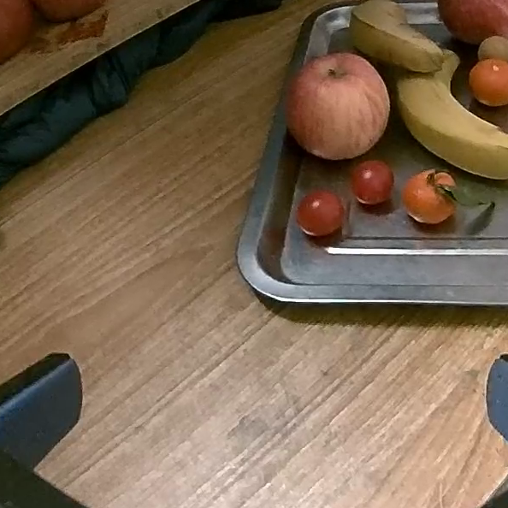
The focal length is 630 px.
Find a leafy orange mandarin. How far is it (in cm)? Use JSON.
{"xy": [428, 197], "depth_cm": 32.4}
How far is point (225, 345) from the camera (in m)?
0.30
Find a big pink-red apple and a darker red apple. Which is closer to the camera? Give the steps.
Big pink-red apple: pixel (335, 105), depth ≈ 35.2 cm
Darker red apple: pixel (486, 3), depth ≈ 41.2 cm
Depths: 35.2 < 41.2
Answer: big pink-red apple
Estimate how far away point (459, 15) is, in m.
0.43
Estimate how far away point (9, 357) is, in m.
0.32
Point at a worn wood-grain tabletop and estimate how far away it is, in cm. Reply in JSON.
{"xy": [150, 367], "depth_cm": 30.0}
